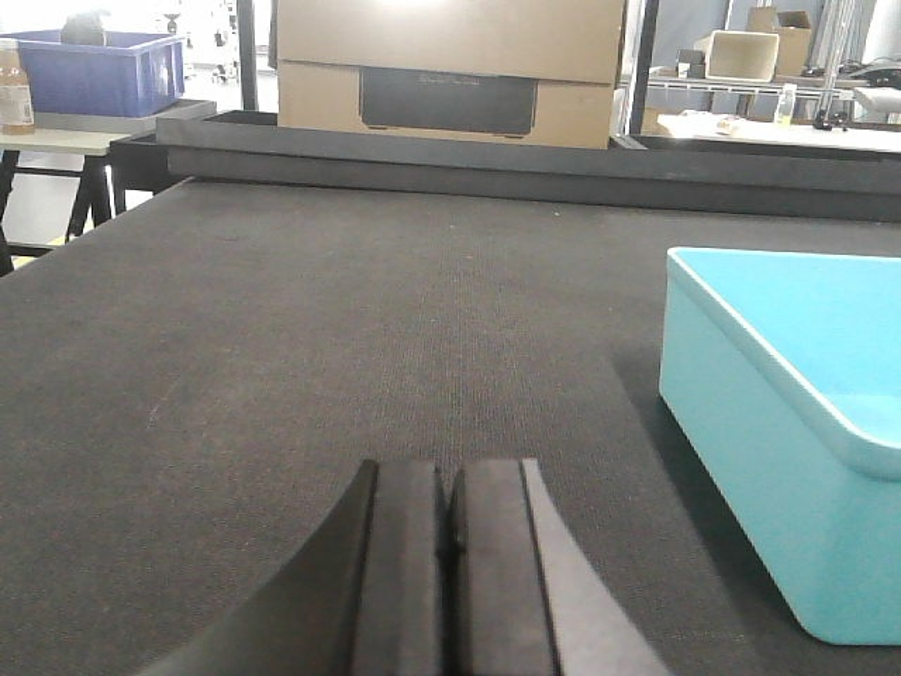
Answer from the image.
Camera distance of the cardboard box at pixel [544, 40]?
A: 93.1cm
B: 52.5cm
A: 93.1cm
